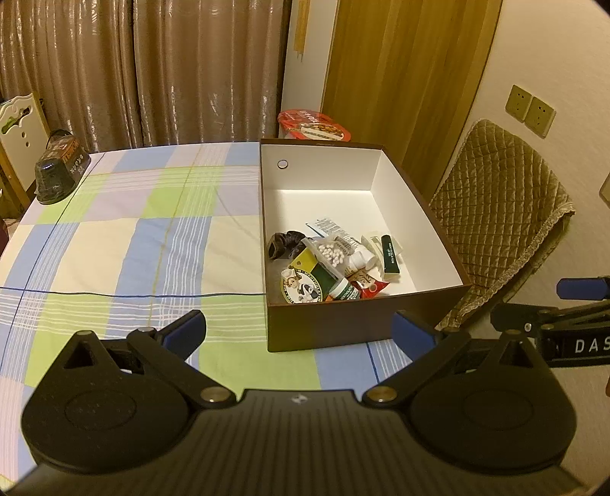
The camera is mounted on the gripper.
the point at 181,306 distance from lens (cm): 36.2
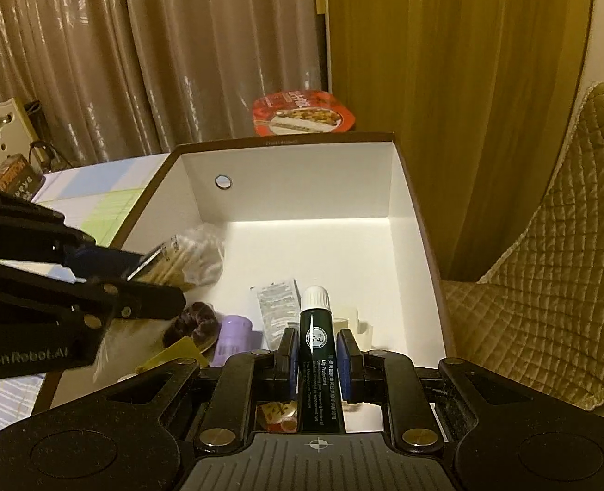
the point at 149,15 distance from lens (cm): 108.5
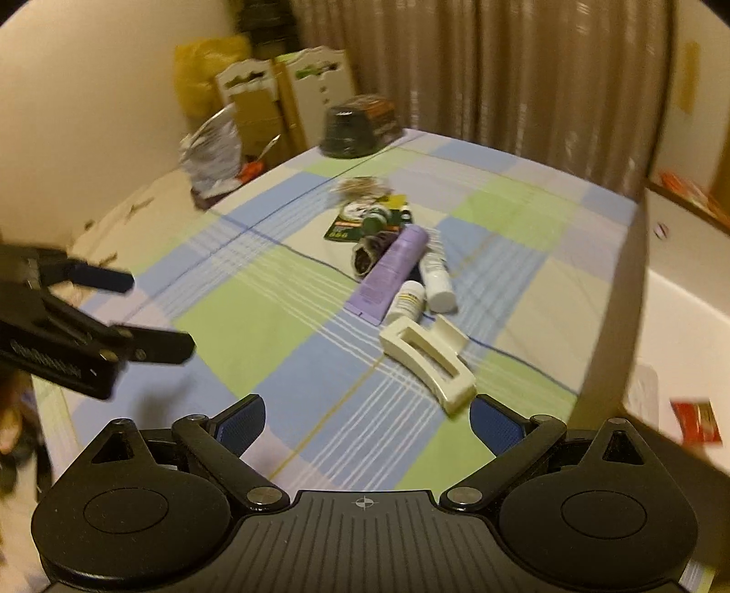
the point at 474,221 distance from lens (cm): 41.2
